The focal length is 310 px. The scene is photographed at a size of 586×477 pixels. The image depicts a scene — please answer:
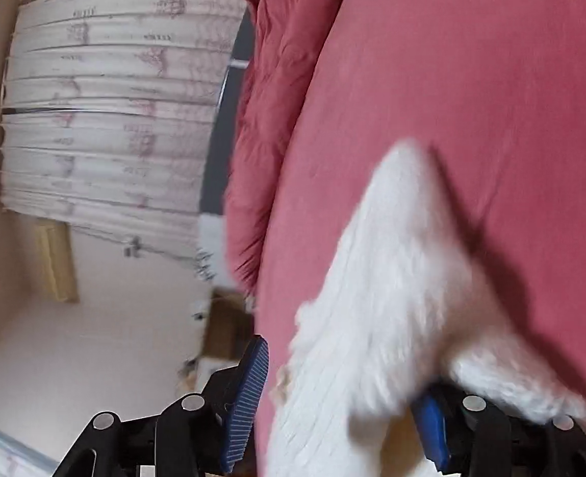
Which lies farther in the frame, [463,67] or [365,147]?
[365,147]

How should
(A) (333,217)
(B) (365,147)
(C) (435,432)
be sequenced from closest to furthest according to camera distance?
1. (C) (435,432)
2. (B) (365,147)
3. (A) (333,217)

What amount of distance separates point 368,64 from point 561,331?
1.236 ft

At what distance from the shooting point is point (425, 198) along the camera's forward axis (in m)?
0.15

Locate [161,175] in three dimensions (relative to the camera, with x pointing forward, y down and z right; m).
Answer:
(1.928, -0.423, -0.868)

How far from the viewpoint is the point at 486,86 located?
0.430ft

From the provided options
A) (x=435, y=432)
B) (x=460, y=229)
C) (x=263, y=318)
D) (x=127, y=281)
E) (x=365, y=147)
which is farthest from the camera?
(x=127, y=281)

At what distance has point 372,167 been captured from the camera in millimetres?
275

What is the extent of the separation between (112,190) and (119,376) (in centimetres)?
138.1

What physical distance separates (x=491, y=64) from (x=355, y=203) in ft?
0.61

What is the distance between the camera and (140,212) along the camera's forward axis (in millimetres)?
2046

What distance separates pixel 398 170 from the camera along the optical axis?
177mm

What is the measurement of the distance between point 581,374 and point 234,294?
2.44 metres

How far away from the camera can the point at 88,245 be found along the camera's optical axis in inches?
87.37

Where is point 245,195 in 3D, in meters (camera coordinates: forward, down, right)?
(1.158, -0.160, -0.179)

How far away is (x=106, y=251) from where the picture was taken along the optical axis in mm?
2250

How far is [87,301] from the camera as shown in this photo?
2.46 m

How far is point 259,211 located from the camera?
44.83 inches

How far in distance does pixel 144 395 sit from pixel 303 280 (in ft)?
7.10

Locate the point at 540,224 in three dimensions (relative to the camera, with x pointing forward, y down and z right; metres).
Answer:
(0.092, -0.008, 0.092)

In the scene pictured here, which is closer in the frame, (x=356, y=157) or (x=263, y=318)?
(x=356, y=157)

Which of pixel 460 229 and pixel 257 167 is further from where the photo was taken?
pixel 257 167

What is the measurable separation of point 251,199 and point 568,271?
1.10 m
